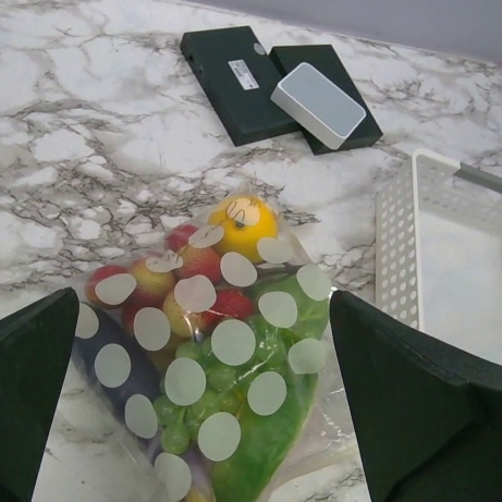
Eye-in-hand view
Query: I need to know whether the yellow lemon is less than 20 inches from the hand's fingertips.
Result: Yes
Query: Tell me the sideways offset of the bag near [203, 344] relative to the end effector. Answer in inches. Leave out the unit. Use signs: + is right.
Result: -0.2
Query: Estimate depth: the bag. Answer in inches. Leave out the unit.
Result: 10.9
